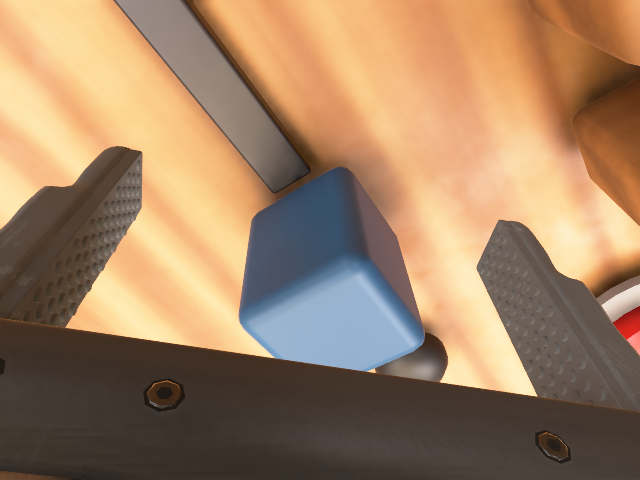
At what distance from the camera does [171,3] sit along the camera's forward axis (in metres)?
0.190

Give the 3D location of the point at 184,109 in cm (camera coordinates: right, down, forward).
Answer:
(-6.4, -6.1, 22.6)

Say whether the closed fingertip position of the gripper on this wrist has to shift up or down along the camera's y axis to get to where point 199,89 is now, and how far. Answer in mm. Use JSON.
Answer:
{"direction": "up", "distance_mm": 57}

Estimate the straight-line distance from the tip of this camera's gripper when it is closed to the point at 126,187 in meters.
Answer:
0.058

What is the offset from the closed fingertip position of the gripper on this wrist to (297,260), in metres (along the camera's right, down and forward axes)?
(-0.009, 0.016, 0.036)

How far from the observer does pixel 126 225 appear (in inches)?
5.41

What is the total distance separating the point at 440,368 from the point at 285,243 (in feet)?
0.511

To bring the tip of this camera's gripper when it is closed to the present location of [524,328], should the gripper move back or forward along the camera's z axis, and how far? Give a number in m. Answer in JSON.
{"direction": "back", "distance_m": 0.025}

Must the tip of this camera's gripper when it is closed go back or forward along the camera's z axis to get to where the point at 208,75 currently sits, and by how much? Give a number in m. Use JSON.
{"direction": "forward", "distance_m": 0.055}

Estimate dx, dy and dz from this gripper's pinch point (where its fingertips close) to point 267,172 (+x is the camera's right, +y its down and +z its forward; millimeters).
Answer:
(-26, -25, 83)

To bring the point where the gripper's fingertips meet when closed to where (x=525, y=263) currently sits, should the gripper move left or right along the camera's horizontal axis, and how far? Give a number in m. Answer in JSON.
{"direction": "right", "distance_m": 0.056}

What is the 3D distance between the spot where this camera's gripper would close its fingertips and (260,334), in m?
0.062

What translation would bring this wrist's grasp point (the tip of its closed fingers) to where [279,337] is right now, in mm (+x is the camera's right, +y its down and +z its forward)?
(-17, 47, 36)

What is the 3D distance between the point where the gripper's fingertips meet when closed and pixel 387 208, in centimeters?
11.6

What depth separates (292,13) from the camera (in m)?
0.203

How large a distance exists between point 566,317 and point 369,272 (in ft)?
0.240

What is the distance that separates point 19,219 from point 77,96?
14.3cm

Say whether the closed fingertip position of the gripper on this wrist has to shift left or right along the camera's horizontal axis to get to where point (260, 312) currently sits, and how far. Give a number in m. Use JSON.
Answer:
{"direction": "left", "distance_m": 0.023}

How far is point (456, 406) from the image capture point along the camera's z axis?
6.6 centimetres

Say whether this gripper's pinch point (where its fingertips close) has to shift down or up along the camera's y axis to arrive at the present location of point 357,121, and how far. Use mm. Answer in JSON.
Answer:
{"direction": "up", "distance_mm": 49}
